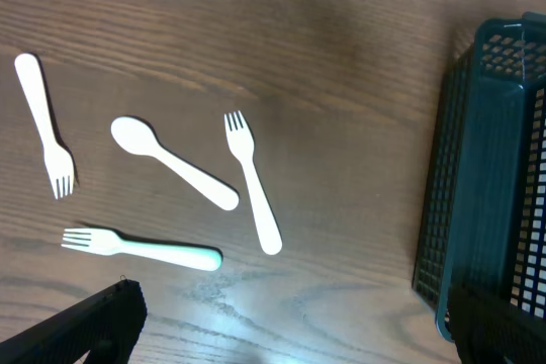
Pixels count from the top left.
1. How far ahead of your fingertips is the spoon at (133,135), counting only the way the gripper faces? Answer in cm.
26.6
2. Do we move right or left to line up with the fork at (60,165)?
left
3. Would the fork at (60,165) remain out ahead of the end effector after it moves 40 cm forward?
No.
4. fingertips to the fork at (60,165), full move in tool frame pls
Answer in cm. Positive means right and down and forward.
(-24.6, 6.3, 24.6)
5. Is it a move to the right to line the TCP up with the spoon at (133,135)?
No.
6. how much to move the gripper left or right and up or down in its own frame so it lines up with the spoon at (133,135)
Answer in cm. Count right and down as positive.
(-17.0, 3.8)
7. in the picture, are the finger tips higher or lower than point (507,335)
Higher.
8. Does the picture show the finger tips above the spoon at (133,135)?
No.
